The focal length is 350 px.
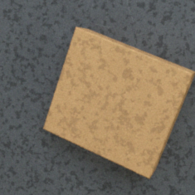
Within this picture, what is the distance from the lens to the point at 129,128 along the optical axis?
0.213m

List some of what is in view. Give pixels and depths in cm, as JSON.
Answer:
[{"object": "box", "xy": [117, 100], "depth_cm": 21.4}]

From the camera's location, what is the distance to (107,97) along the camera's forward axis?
0.216 m

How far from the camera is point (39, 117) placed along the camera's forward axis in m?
0.259

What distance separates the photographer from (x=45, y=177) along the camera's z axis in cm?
26.3
